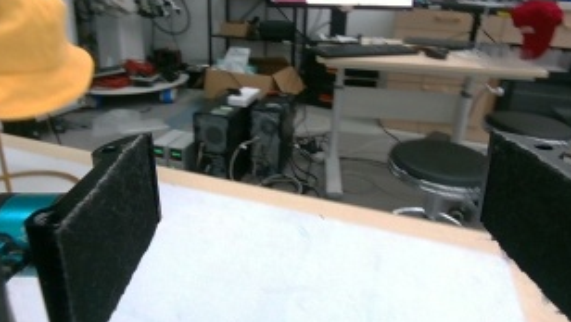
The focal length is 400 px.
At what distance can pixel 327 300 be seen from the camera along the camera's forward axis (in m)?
0.356

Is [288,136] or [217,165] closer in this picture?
[217,165]

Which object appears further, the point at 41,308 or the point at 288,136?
the point at 288,136

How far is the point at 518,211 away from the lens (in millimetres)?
88

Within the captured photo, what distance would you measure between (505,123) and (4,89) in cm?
160.4

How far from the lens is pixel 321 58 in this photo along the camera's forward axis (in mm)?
1437

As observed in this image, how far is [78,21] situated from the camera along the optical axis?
9.230ft

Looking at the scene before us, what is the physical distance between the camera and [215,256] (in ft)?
1.315

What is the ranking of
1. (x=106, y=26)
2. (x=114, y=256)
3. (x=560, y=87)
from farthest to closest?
(x=106, y=26)
(x=560, y=87)
(x=114, y=256)

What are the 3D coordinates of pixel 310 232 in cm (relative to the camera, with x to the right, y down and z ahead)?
(2.7, 7.8, 44.9)

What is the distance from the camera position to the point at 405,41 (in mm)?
1783

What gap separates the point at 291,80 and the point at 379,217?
241.0cm

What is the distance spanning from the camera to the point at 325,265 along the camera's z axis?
15.69 inches

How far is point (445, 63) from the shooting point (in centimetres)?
143.2

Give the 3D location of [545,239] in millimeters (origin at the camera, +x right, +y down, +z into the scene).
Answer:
(51, 15, 80)

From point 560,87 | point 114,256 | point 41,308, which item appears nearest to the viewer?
point 114,256

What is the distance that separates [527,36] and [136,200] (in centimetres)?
164.5

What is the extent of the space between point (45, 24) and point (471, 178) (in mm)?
1060

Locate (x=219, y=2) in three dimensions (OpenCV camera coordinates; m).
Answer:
(-0.565, -1.358, 3.365)

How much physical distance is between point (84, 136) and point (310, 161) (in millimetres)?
1347

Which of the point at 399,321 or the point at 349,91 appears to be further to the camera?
the point at 349,91

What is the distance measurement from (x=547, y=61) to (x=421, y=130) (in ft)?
3.852

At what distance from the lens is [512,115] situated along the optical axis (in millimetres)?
1618
